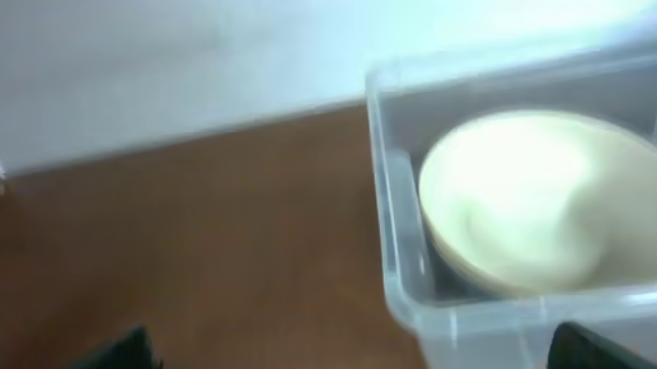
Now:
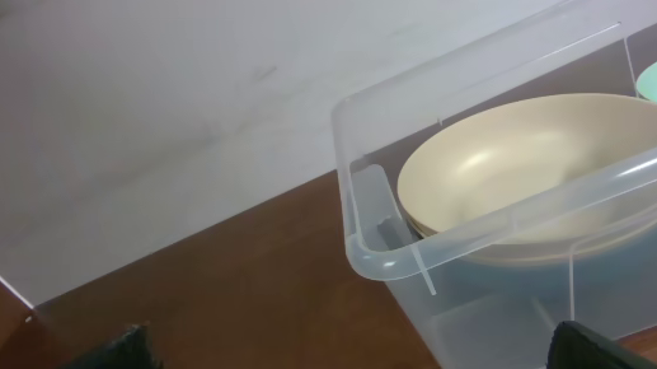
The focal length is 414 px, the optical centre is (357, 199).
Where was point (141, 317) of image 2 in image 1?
[129, 221]
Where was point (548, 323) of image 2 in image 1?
[526, 361]
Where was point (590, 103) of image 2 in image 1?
[616, 140]
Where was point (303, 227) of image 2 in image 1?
[302, 165]
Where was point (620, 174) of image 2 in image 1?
[640, 298]
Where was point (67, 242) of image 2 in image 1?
[47, 117]
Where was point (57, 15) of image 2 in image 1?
out of view
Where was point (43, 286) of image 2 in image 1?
[17, 155]
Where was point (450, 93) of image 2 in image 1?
[486, 83]
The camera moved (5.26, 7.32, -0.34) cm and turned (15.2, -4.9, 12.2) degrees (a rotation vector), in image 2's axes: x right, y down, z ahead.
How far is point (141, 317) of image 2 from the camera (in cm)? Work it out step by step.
In image 1: (129, 221)
Lens distortion: small
Without the rotation = (129, 221) rotated by (-15.2, 4.9, -12.2) degrees = (182, 378)
Parallax in y = 378 - 317 = 61 px
Pixels from centre = 378 - 199 = 179 px
Depth = (focal length * move down - pixels from centre * move ahead) / parallax = (414 * 7.32 - 179 * (-0.34)) / 61 = (3030.48 - (-60.86)) / 61 = 3091.34 / 61 = 50.7 cm
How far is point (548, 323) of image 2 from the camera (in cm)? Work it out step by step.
In image 1: (526, 361)
Lens distortion: small
Without the rotation = (526, 361) rotated by (-15.2, 4.9, -12.2) degrees = (648, 462)
Parallax in y = 462 - 323 = 139 px
Pixels from centre = 462 - 199 = 263 px
Depth = (focal length * move down - pixels from centre * move ahead) / parallax = (414 * 7.32 - 263 * (-0.34)) / 139 = (3030.48 - (-89.42)) / 139 = 3119.9 / 139 = 22.4 cm
